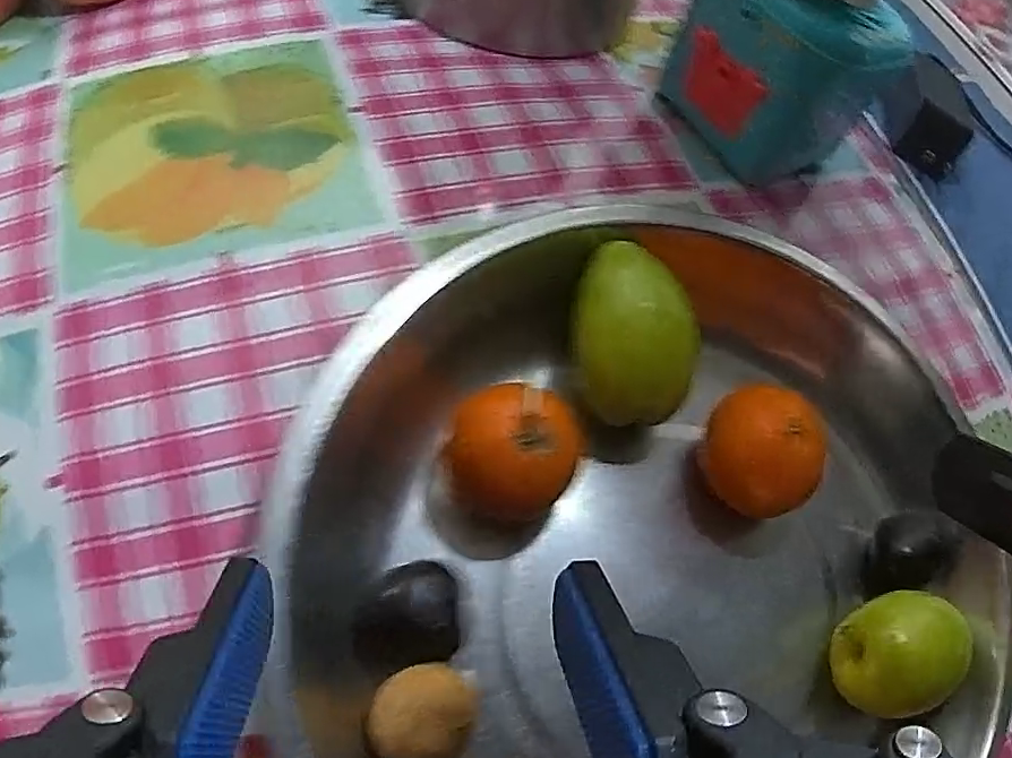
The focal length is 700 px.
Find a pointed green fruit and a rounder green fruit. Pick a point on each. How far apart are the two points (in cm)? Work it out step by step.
Pointed green fruit: pixel (633, 336), depth ≈ 18.3 cm
Rounder green fruit: pixel (901, 653), depth ≈ 14.7 cm
Gap in the image plane ≈ 11.6 cm
Depth gap = 18.3 − 14.7 = 3.6 cm
Straight-line distance = √(gap in the image plane² + depth gap²) = √(11.6² + 3.6²) = 12.1 cm
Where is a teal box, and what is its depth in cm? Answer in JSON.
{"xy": [780, 70], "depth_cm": 20.9}
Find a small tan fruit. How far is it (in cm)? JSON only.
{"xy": [420, 712], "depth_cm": 14.9}
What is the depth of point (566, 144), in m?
0.259
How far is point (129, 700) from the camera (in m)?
0.075
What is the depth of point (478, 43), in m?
0.284
